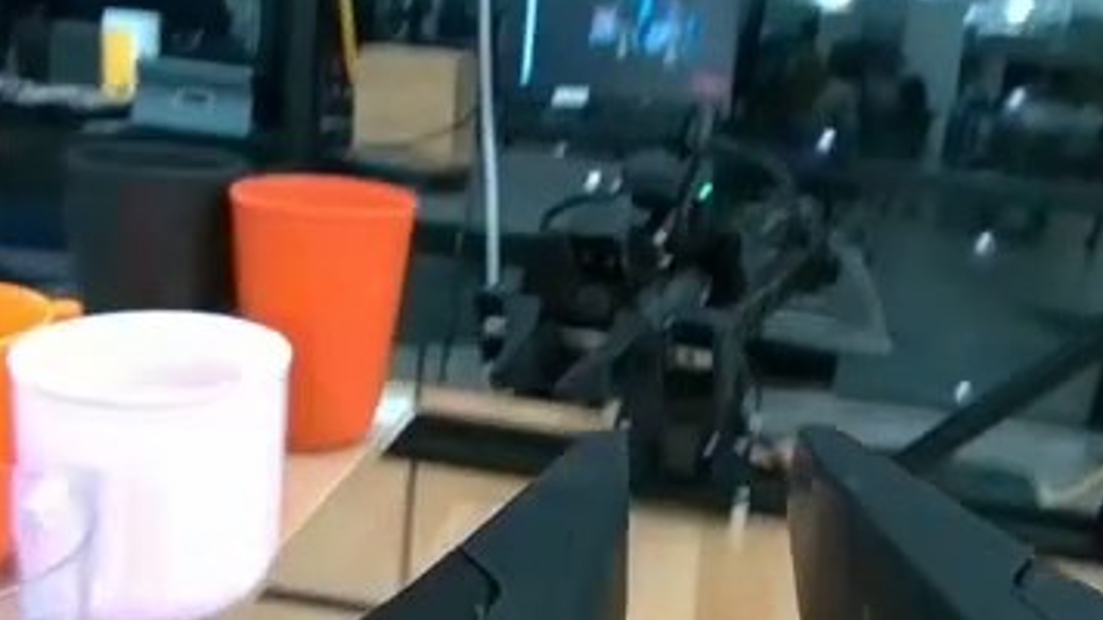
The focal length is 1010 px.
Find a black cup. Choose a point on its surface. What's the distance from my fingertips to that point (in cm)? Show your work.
Where the fingertips would meet: pixel (715, 481), depth ~ 11.0 cm
Black cup: pixel (150, 187), depth ~ 45.3 cm
Forward = object depth - fingertip depth = 45.3 - 11.0 = 34.3 cm
Right of the fingertips ~ -22.4 cm
Down from the fingertips ~ -7.3 cm
Distance = sqrt(forward**2 + right**2 + down**2) = sqrt(34.3**2 + (-22.4)**2 + (-7.3)**2) = 41.6 cm
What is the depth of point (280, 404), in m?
0.354
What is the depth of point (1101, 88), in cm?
353.7
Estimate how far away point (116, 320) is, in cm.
36.7
